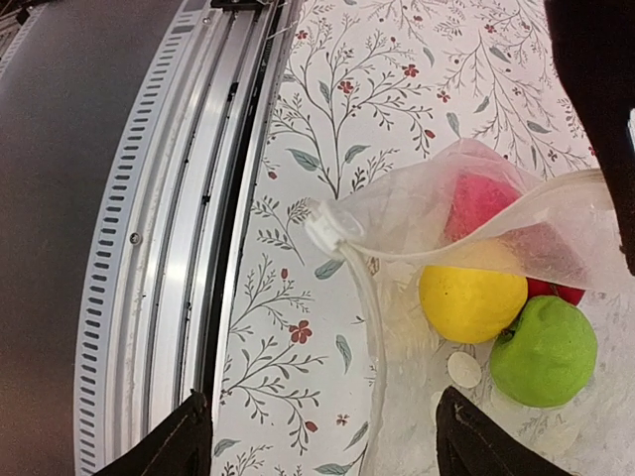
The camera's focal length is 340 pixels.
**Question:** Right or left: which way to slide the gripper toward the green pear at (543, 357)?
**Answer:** Pretty sure it's right.

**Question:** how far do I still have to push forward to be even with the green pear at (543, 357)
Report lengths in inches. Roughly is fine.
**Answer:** 3 in along the approach axis.

